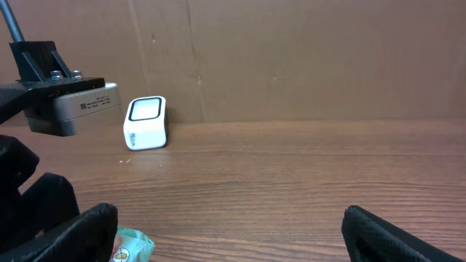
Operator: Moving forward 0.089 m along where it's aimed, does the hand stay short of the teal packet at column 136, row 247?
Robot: No
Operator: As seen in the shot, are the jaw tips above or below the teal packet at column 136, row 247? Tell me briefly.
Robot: In the shot, the jaw tips are above the teal packet at column 136, row 247.
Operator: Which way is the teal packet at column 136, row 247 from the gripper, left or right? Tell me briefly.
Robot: Left.
